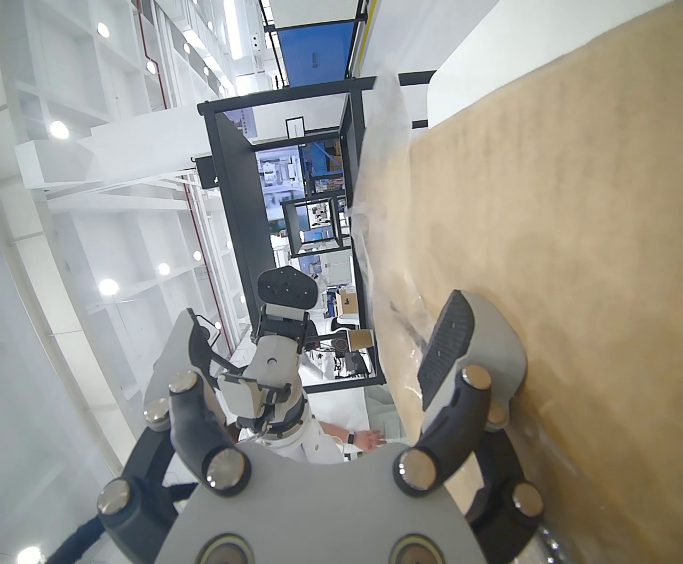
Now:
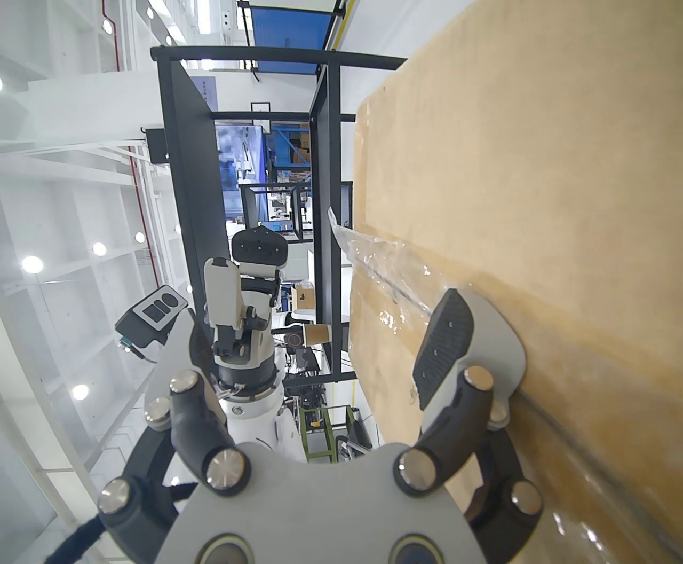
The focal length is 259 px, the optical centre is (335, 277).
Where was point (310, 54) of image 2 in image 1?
[333, 85]
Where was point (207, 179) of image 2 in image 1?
[253, 206]
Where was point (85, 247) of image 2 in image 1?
[152, 268]
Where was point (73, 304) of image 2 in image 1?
[145, 318]
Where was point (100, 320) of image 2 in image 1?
[169, 332]
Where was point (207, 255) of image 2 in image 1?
[258, 273]
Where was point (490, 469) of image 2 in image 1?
on the gripper
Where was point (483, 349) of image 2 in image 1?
on the gripper
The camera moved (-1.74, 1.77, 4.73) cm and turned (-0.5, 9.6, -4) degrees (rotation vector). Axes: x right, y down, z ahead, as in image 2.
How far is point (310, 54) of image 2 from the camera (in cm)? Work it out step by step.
In image 1: (333, 85)
Lens distortion: too large to triangulate
Depth ≈ 51.7 cm
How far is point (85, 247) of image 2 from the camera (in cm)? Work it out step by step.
In image 1: (152, 268)
Lens distortion: too large to triangulate
Depth ≈ 331.4 cm
